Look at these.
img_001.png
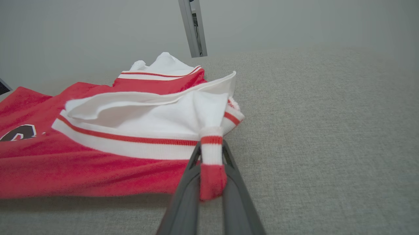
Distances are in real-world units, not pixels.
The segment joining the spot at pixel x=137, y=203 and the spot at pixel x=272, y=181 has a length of 0.12 m.
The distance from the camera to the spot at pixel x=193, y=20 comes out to 0.58 m.
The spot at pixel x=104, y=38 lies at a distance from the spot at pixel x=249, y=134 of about 0.72 m.
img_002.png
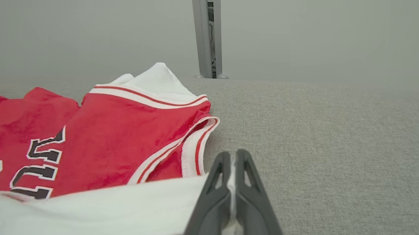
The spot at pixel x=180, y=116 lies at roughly 0.26 m from the camera.
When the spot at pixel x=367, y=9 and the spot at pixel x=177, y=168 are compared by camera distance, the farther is the spot at pixel x=367, y=9.
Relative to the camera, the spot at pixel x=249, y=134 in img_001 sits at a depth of 0.18 m.
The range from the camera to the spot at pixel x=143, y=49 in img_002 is 0.67 m.
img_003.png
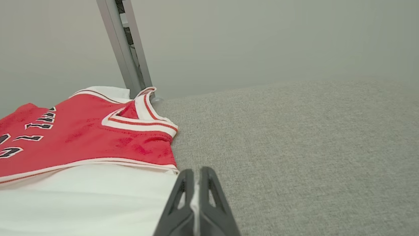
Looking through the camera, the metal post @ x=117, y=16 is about 0.57 m away.
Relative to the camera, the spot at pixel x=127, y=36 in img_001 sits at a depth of 0.60 m.
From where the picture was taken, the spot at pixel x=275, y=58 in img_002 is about 0.64 m away.
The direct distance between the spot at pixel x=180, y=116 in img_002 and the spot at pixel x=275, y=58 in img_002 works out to 0.46 m.
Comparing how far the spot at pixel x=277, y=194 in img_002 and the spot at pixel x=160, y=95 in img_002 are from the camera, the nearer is the spot at pixel x=277, y=194 in img_002.
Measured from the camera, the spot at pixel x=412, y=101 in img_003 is 0.30 m away.
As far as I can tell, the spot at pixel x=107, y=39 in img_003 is 0.58 m from the camera.
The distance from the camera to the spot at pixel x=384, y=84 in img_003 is 0.35 m.
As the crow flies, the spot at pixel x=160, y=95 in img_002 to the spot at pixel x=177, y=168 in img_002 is 0.11 m.
